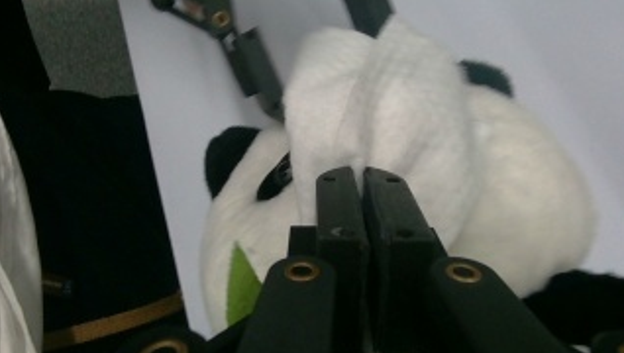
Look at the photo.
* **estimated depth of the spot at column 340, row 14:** 30cm
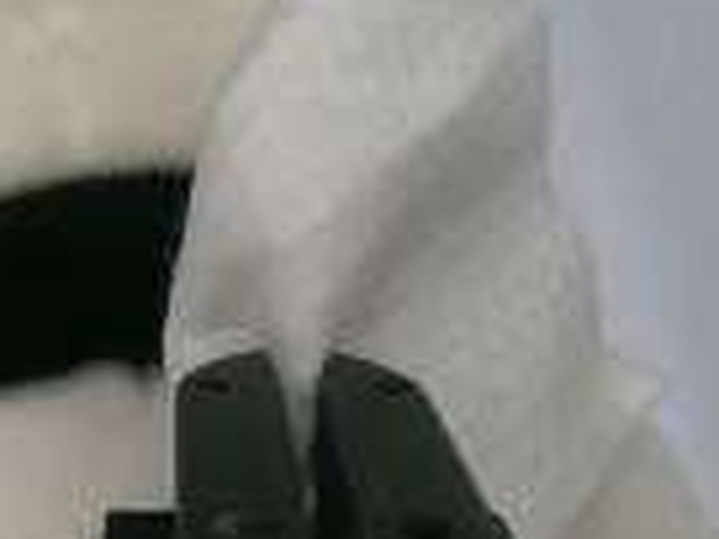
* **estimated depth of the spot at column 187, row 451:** 9cm
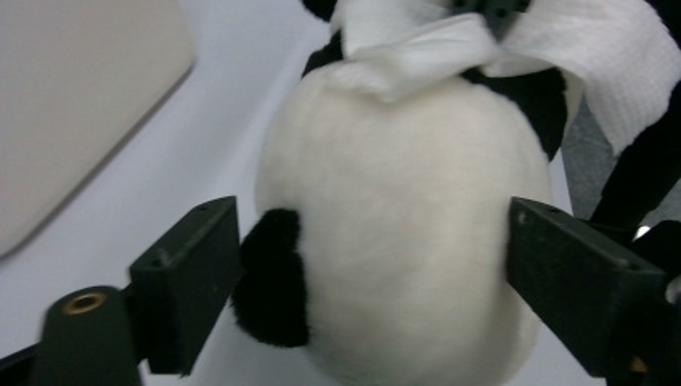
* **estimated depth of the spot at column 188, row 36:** 30cm
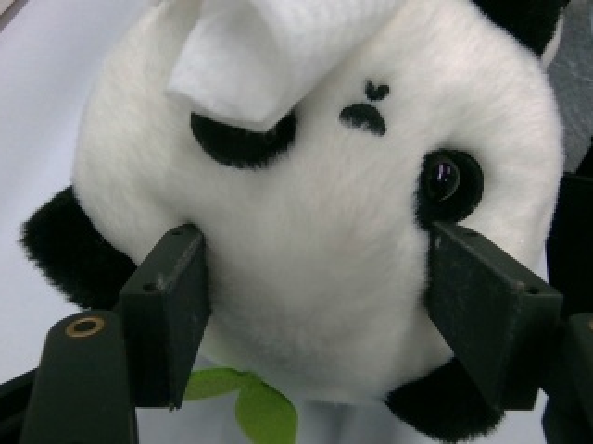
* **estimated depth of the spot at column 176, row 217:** 9cm
